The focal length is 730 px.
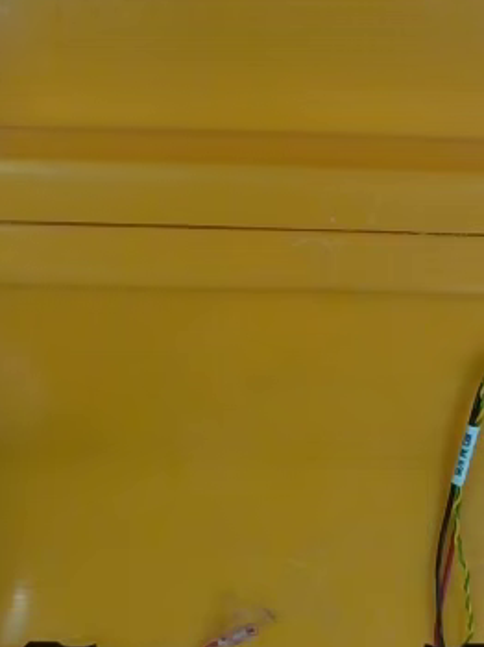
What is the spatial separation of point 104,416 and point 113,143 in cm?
9.9

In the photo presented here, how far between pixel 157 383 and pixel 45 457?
51 millimetres

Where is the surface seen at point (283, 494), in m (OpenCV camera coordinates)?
(0.015, 0.063, 0.271)

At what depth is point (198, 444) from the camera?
265 mm

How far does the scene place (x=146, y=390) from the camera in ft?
0.852

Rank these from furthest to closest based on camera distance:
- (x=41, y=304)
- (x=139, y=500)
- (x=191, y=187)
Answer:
(x=139, y=500)
(x=41, y=304)
(x=191, y=187)

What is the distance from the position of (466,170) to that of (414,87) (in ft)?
0.208

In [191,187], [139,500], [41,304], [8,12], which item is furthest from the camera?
[139,500]

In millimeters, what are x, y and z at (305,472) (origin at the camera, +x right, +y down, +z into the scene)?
(23, 54, 268)

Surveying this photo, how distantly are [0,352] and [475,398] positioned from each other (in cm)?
16.7

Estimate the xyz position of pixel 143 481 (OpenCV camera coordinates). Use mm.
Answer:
(-36, 58, 270)

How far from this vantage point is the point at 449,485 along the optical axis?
0.268 meters

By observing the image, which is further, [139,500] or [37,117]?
[139,500]

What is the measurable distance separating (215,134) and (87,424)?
0.112m

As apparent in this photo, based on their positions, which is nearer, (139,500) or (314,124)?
(314,124)

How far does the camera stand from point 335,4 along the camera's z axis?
0.221 meters

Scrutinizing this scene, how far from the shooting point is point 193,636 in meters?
0.290

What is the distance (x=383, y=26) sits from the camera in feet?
0.729

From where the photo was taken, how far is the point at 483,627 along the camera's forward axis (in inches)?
11.24

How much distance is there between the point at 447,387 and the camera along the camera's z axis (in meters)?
0.257

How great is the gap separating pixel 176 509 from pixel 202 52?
16.1 cm

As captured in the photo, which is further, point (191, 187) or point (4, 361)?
point (4, 361)

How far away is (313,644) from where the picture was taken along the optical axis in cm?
29.0
